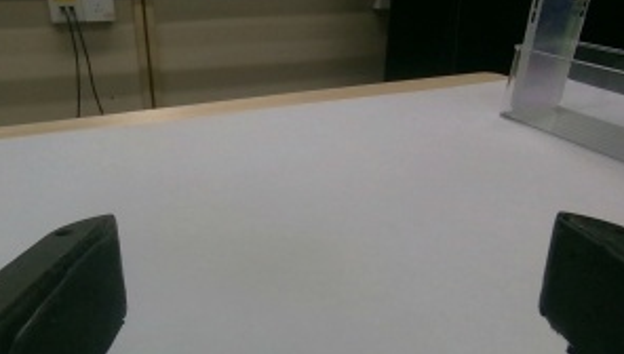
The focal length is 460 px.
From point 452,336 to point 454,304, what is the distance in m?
0.02

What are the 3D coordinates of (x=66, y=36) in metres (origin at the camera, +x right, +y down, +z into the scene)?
(-0.690, -0.393, 1.267)

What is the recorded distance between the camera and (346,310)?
226 mm

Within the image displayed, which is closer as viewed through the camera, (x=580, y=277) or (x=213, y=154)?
(x=580, y=277)

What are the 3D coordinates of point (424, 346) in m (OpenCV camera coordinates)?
(0.052, 0.079, 0.210)

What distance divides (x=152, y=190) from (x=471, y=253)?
0.21 metres

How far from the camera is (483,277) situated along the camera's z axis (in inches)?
10.13

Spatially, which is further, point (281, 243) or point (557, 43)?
point (557, 43)

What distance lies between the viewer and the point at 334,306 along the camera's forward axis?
228mm

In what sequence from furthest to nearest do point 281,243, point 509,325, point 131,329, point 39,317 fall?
point 281,243 → point 509,325 → point 131,329 → point 39,317

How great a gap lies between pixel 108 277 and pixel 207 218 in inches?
8.12

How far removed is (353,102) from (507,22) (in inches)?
36.87

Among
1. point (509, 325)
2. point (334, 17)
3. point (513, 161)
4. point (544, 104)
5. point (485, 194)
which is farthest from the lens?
point (334, 17)

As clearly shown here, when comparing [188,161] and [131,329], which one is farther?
[188,161]

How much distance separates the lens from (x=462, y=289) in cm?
24.6

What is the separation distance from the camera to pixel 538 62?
45.5 cm

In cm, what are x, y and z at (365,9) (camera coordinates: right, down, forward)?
(20.4, -64.5, 182.2)

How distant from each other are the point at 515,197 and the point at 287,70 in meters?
1.49

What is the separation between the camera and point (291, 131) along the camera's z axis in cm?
42.1

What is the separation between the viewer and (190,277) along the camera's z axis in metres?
0.24

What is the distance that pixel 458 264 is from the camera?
26.6cm

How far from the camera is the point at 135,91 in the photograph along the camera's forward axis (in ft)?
4.76

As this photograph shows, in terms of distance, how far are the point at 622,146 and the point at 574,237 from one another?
391 mm
